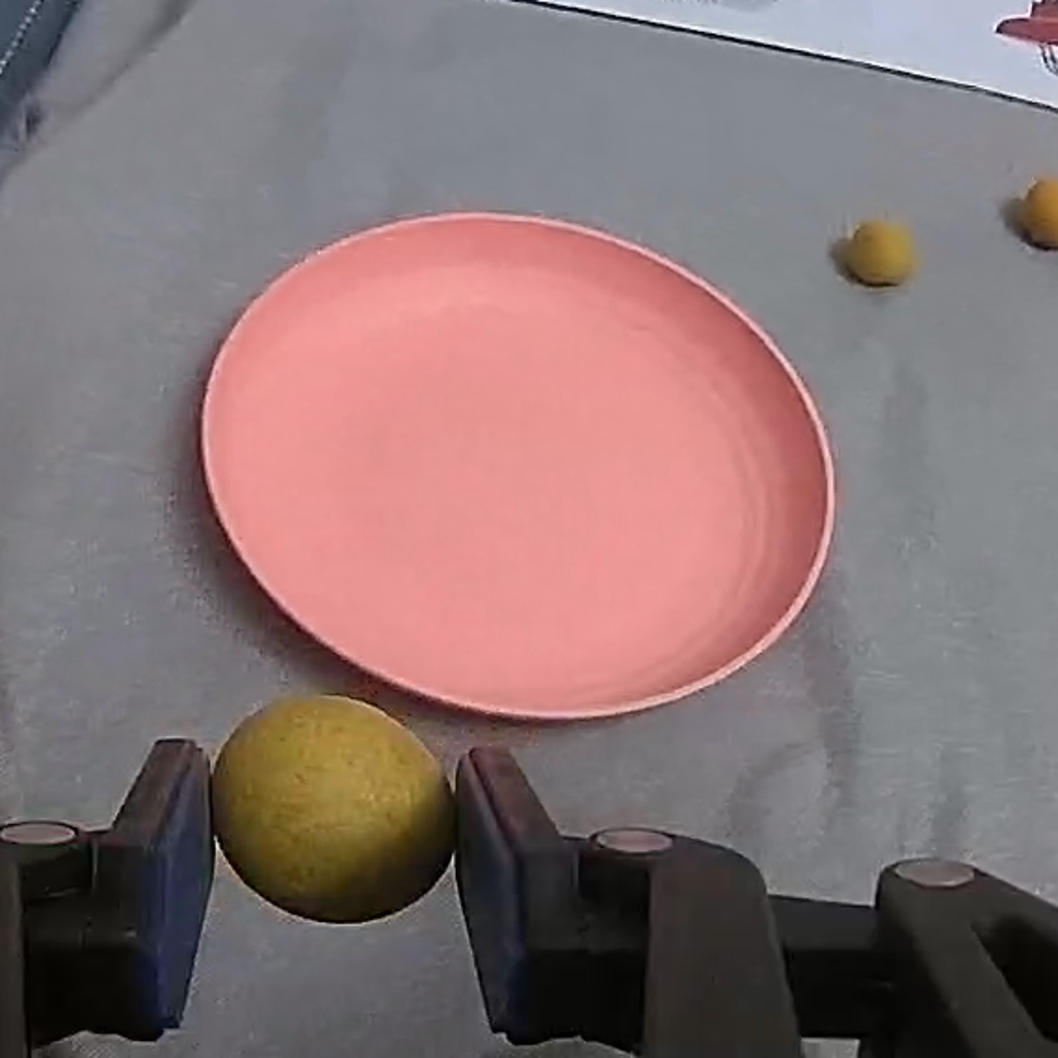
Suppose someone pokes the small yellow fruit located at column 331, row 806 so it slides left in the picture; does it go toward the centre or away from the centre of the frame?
away from the centre

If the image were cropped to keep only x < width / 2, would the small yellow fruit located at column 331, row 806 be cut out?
no

